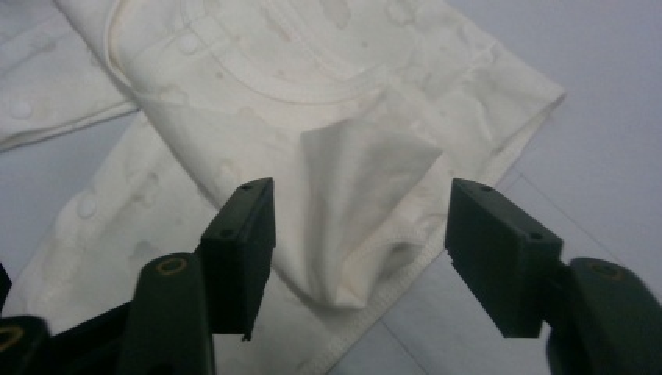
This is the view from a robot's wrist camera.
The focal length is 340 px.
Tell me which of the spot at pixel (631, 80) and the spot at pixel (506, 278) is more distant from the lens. The spot at pixel (631, 80)
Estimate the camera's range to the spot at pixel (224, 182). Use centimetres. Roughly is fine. 15 centimeters
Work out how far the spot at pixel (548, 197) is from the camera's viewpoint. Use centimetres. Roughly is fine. 15 centimeters
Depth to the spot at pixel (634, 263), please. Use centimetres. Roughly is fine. 14 centimeters
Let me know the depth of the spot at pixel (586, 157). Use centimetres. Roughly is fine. 16 centimeters
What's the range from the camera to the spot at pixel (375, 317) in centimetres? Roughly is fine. 14 centimeters
